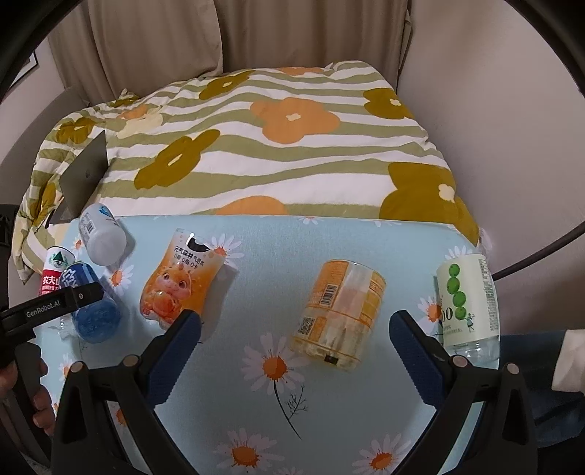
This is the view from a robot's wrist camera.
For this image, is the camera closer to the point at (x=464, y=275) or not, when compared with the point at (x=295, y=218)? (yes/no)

yes

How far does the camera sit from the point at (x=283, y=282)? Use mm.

226 mm

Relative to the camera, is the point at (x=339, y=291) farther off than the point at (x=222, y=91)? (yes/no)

no

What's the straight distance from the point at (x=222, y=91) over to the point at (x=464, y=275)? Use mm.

1056 mm

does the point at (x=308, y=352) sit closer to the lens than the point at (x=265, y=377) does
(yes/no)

yes

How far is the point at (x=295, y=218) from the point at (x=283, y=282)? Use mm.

79 mm

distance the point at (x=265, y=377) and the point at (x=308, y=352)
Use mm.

69 mm

